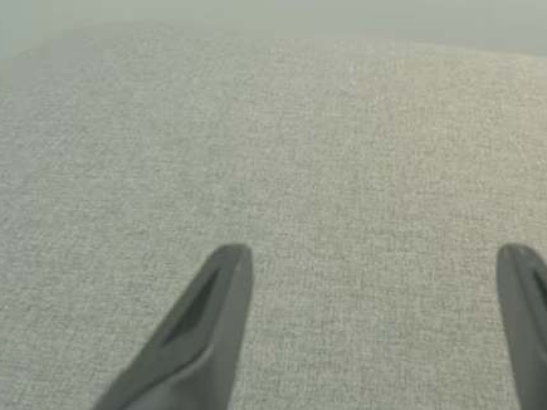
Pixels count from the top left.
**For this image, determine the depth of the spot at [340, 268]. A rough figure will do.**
257 millimetres.

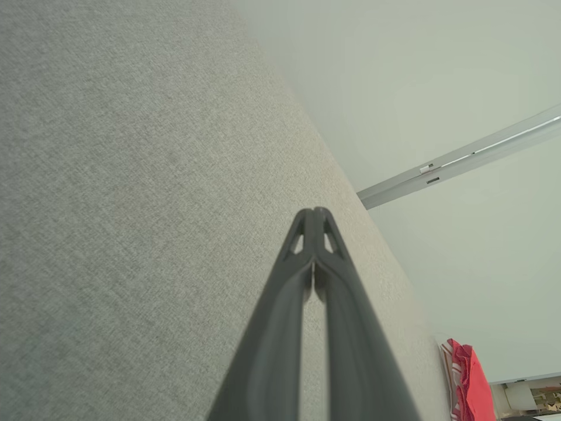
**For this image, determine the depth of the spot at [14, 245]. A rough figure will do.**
131 millimetres.

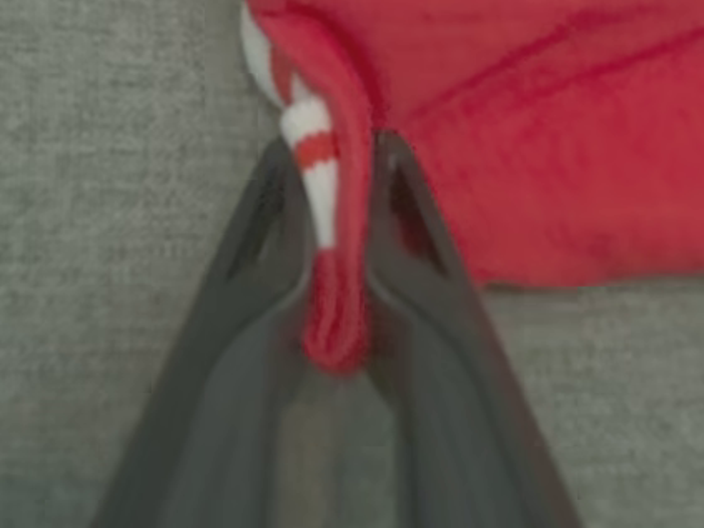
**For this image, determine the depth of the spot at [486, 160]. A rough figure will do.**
100 millimetres.

